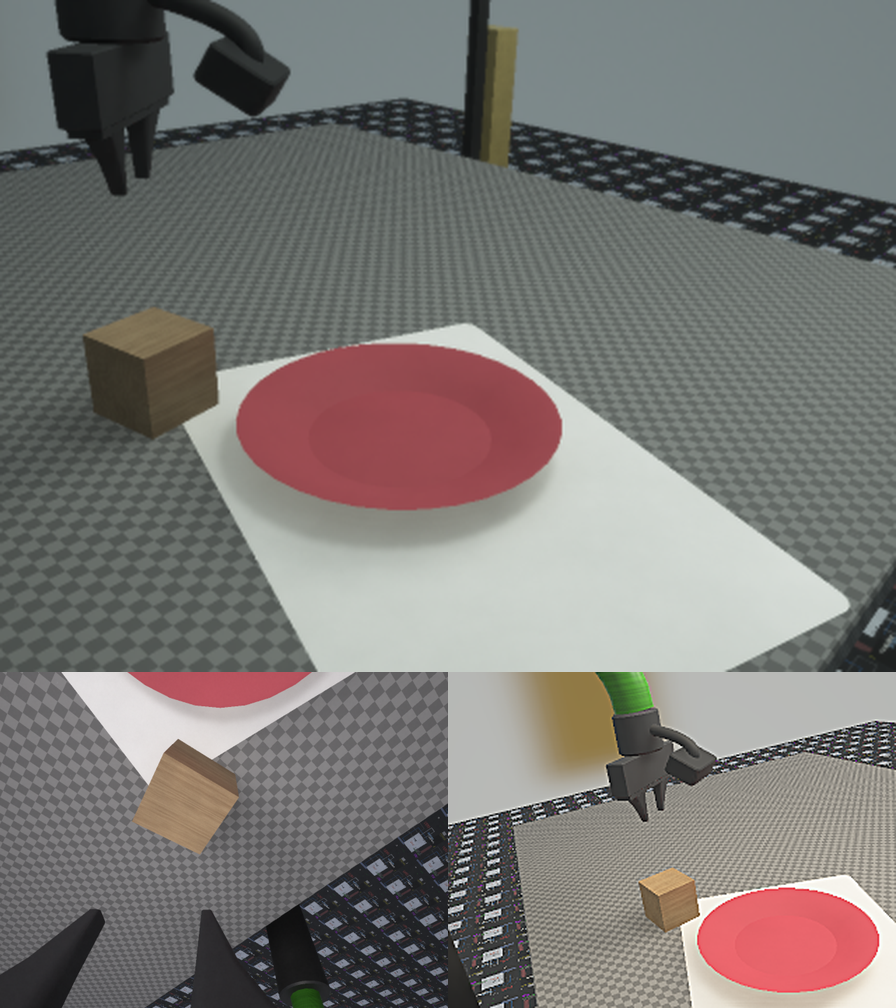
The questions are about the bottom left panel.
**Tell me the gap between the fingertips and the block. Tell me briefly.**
10.5 cm away.

